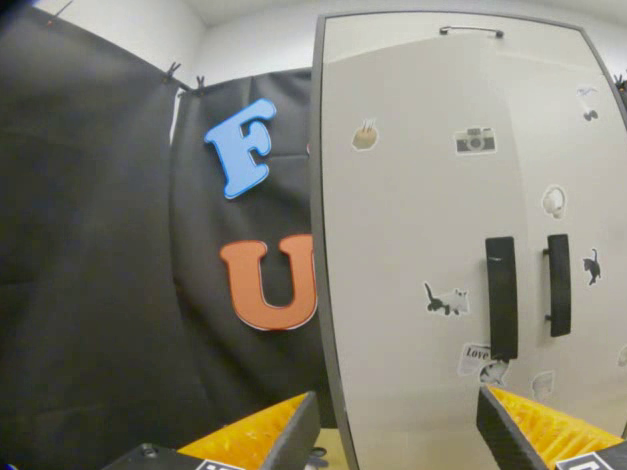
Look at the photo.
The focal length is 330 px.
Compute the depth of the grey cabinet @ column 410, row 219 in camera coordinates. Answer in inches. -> 13.8 in
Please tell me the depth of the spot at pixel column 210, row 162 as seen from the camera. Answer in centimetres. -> 103.4 cm
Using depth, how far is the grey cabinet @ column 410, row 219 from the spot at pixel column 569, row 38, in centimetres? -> 51.7 cm
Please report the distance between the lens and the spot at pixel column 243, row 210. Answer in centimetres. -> 100.2 cm
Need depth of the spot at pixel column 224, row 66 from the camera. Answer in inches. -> 51.0 in
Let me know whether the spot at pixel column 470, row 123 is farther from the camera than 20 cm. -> yes
